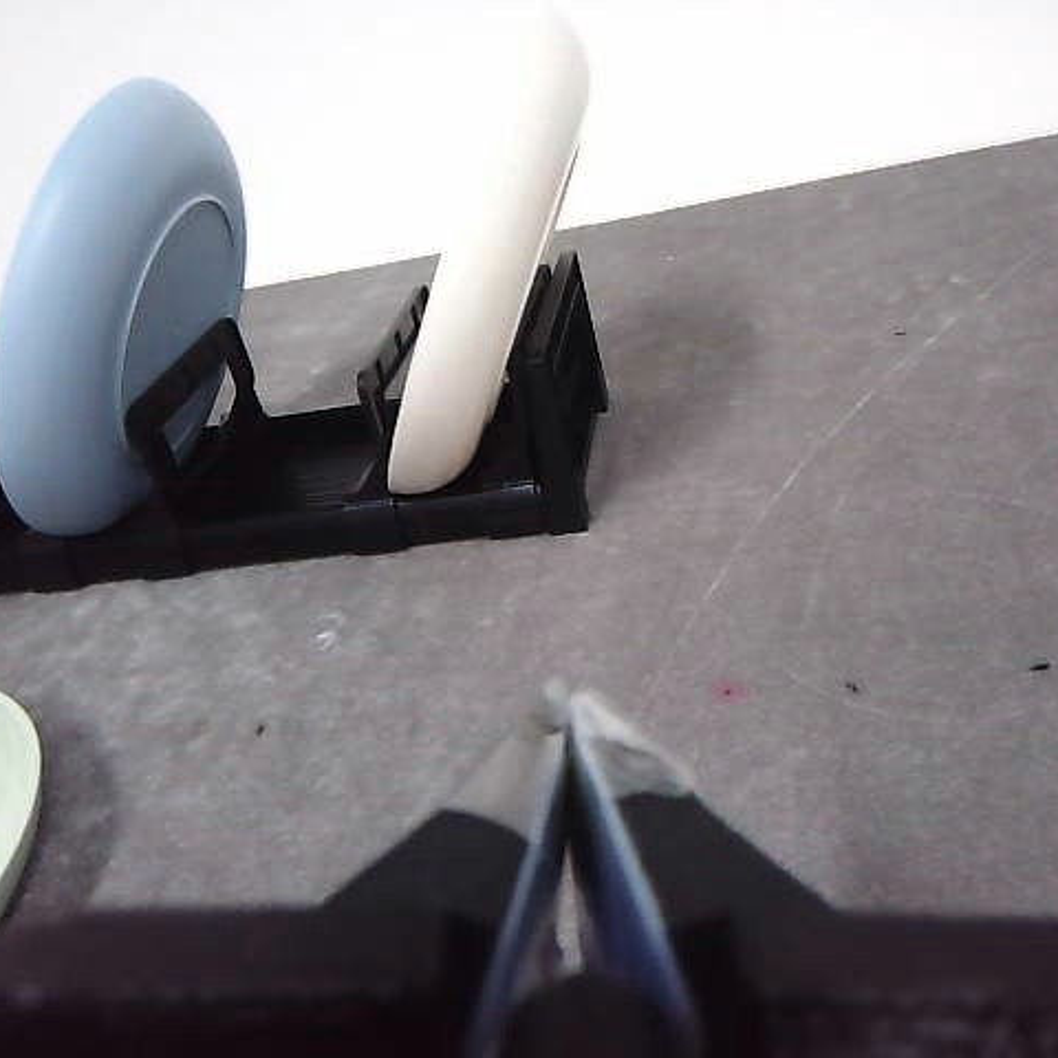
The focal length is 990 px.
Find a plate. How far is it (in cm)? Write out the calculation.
Position in the image: (128, 252)
Edges: (11, 501), (206, 113)
Apparent size = √((206 − 11)² + (501 − 113)²) = 434 px
Real size ≈ 17.5 cm
Depth = focal length × real size ÷ apparent size = 990 × 17.5 ÷ 434 = 39.9 cm
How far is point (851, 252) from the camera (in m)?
0.588
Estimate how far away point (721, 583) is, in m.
0.353
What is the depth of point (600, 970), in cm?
11.1
